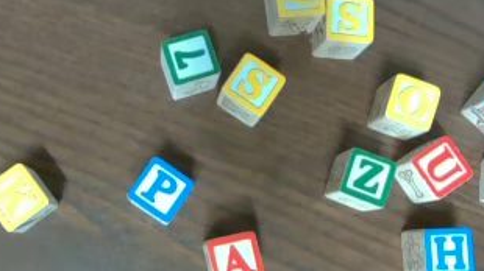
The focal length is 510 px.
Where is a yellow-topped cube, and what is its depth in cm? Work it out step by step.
Pixel: (344, 30)
Endpoints: (316, 27), (373, 27)
Size in pixels = 373 - 316 = 57 px
True size ~ 3.5 cm
Depth = focal length * true size / size in pixels = 510 * 3.5 / 57 = 31.3 cm
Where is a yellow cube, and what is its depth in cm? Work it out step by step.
Pixel: (17, 200)
Endpoints: (0, 174), (36, 222)
Size in pixels = sqrt((36 - 0)**2 + (222 - 174)**2) = 60 px
True size ~ 3.5 cm
Depth = focal length * true size / size in pixels = 510 * 3.5 / 60 = 29.8 cm
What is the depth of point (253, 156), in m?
0.336
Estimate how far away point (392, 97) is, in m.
0.312
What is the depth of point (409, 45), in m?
0.348
